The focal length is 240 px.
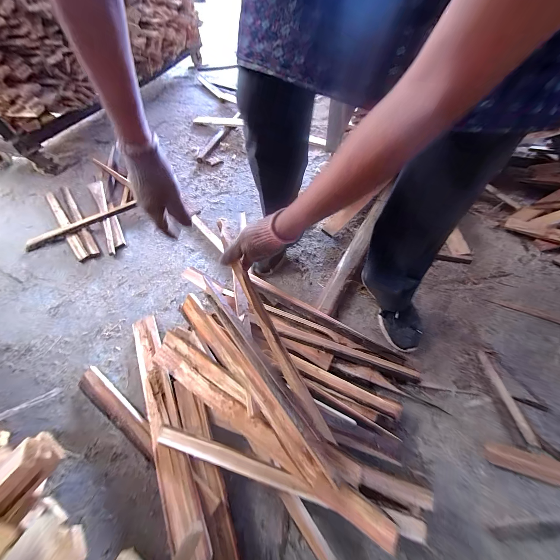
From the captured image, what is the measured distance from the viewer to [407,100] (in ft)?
0.747

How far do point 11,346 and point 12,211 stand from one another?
2.495 feet

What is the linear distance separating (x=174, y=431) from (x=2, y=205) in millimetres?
1436

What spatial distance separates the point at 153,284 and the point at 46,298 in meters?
0.377

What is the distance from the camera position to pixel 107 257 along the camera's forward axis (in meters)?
0.898

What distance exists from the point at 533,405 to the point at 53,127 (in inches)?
82.78

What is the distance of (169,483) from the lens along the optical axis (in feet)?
1.524

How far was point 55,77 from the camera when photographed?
113.0 cm

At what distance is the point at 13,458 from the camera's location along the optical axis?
11.32 inches

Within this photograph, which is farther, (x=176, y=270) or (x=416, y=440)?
(x=176, y=270)

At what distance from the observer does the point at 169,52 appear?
5.543 feet

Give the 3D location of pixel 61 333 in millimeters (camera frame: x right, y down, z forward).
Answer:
(-681, 168, 743)

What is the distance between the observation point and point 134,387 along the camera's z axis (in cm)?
64.6

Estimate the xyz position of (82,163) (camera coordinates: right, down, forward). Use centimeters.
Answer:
(-107.9, -63.8, 130.3)

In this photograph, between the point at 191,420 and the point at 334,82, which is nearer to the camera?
the point at 334,82

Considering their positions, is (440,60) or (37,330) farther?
(37,330)

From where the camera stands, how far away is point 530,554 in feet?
1.407

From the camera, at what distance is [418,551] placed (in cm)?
44.0

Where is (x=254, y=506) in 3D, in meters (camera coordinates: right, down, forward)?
(-0.054, 0.470, 0.496)

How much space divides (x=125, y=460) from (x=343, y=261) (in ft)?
2.565

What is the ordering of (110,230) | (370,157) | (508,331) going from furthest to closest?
1. (110,230)
2. (508,331)
3. (370,157)

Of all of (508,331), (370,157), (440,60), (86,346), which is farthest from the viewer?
(86,346)

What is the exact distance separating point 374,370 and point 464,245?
1.835ft
